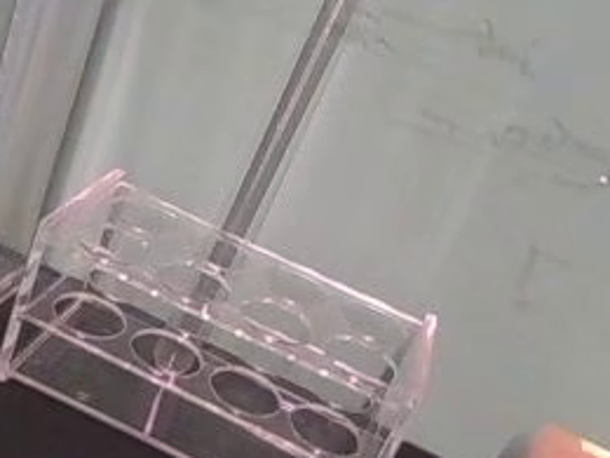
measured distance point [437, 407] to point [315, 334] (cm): 7
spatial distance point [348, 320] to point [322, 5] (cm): 14
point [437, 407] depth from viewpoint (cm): 43
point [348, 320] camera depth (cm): 42
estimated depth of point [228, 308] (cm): 41
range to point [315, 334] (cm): 42
